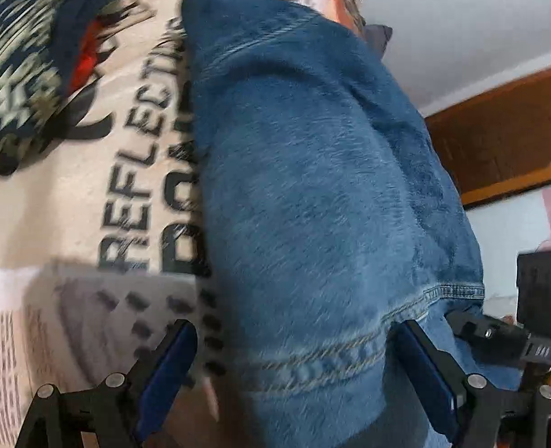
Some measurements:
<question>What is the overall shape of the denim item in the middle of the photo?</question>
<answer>It is a long, rounded bundle that is narrower at the top and wider toward the bottom.</answer>
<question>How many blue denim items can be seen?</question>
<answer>One</answer>
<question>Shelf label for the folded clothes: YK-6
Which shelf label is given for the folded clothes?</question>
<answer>YK-6</answer>
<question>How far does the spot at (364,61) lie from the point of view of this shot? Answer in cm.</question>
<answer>Looks like 12.5 centimetres.</answer>
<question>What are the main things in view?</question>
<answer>Blue denim garment, lettered pale cloth, dark patterned cloth, black gripper fingers</answer>
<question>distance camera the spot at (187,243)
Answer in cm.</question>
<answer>Roughly 12.5 centimetres from the viewpoint.</answer>
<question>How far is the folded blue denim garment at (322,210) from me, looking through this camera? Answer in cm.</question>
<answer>9.7 centimetres.</answer>
